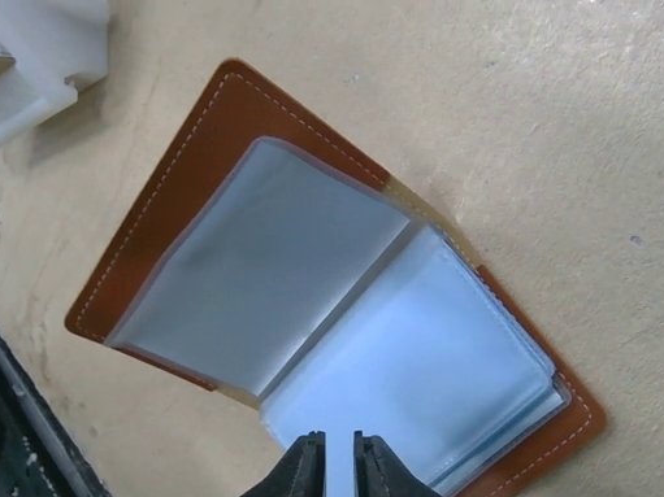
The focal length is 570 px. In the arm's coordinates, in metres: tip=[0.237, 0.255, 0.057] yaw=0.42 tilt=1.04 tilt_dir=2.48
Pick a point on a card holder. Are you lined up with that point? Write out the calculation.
Card holder: at (137, 288)
Going straight down, the gripper lands at: (416, 407)
Error right in the picture ≈ -0.070 m
Error up in the picture ≈ 0.038 m
Picture right, in the arm's axes = (cos(yaw), sin(yaw)) = (cos(0.42), sin(0.42)) = (0.913, 0.408)
Picture up, in the arm's axes = (-sin(yaw), cos(yaw)) = (-0.408, 0.913)
Move = error right × picture right + error up × picture up = -0.070 × (0.913, 0.408) + 0.038 × (-0.408, 0.913) = (-0.079, 0.006) m
Goal = tip + move = (0.237, 0.255) + (-0.079, 0.006) = (0.158, 0.261) m
Length of the move = √((-0.079)² + 0.006²) = 0.079 m
Lined up (within 0.02 m)? 0.079 ≥ 0.02, so no
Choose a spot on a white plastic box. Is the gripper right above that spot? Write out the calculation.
White plastic box: at (52, 31)
Going straight down, the gripper lands at: (416, 407)
Error right in the picture ≈ -0.202 m
Error up in the picture ≈ 0.183 m
Picture right, in the arm's axes = (cos(yaw), sin(yaw)) = (cos(0.42), sin(0.42)) = (0.913, 0.408)
Picture up, in the arm's axes = (-sin(yaw), cos(yaw)) = (-0.408, 0.913)
Move = error right × picture right + error up × picture up = -0.202 × (0.913, 0.408) + 0.183 × (-0.408, 0.913) = (-0.259, 0.085) m
Goal = tip + move = (0.237, 0.255) + (-0.259, 0.085) = (-0.022, 0.340) m
Length of the move = √((-0.259)² + 0.085²) = 0.273 m
Lined up (within 0.02 m)? 0.273 ≥ 0.02, so no
